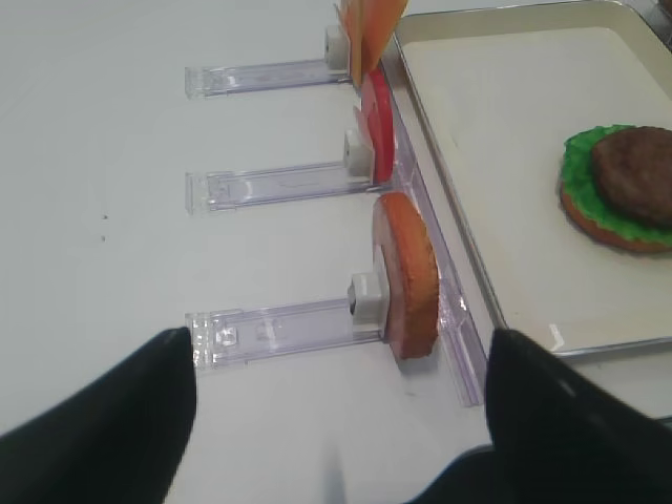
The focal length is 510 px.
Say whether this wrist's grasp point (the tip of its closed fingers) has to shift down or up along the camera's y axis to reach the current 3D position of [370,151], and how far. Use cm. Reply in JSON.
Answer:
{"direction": "up", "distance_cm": 8.5}

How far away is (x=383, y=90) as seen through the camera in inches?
14.37

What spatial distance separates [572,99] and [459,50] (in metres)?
0.12

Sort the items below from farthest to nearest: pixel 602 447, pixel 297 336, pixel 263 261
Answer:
pixel 263 261 > pixel 297 336 > pixel 602 447

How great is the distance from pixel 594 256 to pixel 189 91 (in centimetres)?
37.2

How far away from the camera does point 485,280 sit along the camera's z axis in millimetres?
350

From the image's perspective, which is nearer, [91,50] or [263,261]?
[263,261]

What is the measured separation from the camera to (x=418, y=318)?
0.27m

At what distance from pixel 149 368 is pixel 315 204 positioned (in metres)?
0.31

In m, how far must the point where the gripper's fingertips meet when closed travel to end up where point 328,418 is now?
0.20

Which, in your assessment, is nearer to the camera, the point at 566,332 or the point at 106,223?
the point at 566,332

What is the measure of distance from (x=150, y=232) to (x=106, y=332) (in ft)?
0.27

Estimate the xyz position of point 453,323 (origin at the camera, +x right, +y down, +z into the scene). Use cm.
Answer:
(7.7, 6.3, 34.1)

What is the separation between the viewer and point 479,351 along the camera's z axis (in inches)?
12.96

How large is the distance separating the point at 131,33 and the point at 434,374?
457mm

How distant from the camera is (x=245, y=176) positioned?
0.42m

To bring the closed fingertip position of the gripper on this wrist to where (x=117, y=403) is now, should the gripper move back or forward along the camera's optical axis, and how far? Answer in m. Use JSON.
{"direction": "back", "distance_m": 0.037}

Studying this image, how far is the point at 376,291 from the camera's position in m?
0.31

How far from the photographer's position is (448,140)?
447mm

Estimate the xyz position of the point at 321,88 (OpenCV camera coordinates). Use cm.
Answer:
(-1.4, -13.2, 48.6)

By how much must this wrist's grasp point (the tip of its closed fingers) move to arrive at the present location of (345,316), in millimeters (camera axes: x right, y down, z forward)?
(5, 31, 225)

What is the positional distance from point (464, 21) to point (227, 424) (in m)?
0.44

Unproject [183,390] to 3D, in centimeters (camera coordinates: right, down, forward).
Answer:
(-3.3, 3.4, 11.1)

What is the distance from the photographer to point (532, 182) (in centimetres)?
41.8

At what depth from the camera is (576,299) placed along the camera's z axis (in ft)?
1.17

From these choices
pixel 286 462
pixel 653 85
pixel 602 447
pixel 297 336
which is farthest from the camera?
pixel 653 85

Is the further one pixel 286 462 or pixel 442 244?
pixel 442 244
